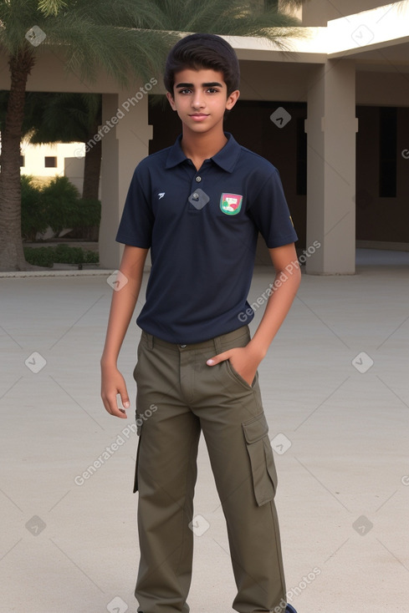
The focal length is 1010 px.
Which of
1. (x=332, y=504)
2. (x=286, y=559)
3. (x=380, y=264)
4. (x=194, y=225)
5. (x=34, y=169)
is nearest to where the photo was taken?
(x=194, y=225)

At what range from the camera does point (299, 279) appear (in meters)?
3.02

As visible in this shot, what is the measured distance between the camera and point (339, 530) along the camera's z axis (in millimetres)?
4340

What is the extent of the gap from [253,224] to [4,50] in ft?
50.8

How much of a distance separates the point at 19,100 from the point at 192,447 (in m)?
16.0

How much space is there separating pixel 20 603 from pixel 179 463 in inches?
38.1

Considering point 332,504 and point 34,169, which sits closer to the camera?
point 332,504

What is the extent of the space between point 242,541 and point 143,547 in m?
0.31

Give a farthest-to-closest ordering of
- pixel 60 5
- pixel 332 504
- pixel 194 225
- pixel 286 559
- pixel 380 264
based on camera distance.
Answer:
pixel 380 264, pixel 60 5, pixel 332 504, pixel 286 559, pixel 194 225

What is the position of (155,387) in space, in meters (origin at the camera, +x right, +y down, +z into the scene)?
(-0.14, 0.24, 2.98)

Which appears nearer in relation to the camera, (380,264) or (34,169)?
(380,264)

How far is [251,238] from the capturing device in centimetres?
299

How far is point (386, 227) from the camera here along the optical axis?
29.9 meters

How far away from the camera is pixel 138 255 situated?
122 inches

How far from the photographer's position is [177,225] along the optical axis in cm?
292

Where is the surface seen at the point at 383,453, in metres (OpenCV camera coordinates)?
(1.01, 0.83, 5.68)

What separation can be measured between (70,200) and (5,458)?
2273cm

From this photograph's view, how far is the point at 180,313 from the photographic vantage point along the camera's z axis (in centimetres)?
293

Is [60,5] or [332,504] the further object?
[60,5]

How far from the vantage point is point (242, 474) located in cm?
296

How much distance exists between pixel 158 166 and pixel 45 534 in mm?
1983

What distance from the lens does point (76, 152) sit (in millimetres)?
43969

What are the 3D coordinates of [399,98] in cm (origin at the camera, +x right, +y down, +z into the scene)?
(424, -454, 2200)
